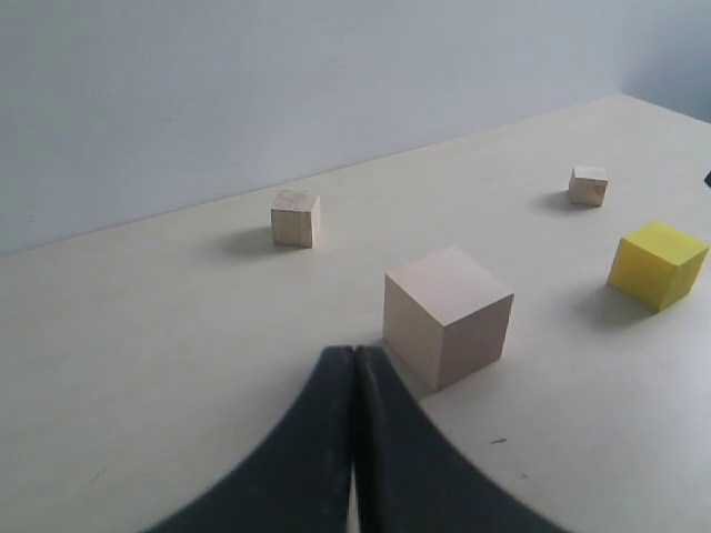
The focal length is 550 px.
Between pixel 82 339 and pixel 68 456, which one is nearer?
pixel 68 456

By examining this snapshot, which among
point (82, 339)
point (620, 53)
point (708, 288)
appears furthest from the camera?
point (620, 53)

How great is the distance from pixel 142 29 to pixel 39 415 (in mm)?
403

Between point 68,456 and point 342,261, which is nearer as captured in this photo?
point 68,456

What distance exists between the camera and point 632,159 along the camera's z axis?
0.85m

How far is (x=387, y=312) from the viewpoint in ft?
1.66

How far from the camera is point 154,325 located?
0.55 m

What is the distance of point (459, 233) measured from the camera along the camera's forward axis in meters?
0.68

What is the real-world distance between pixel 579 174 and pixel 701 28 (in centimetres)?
65.6

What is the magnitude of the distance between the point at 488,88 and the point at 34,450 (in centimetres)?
78.6

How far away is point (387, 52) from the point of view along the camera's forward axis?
0.77 metres

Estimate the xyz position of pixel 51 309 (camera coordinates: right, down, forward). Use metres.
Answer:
(-0.311, 0.070, 0.570)

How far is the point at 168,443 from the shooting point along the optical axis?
43.5 centimetres

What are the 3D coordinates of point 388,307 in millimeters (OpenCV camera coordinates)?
(32, 60, 502)

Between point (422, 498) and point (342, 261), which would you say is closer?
point (422, 498)

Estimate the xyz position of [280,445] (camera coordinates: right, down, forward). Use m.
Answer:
(-0.010, 0.029, 0.078)

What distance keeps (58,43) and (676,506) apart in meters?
0.68

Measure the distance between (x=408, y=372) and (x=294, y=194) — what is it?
0.27 meters

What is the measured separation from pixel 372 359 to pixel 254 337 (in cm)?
44.1

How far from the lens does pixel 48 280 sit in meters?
0.61

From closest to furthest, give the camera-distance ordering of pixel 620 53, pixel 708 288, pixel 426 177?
pixel 708 288
pixel 426 177
pixel 620 53

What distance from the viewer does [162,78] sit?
638mm

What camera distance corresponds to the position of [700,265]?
56.2 cm
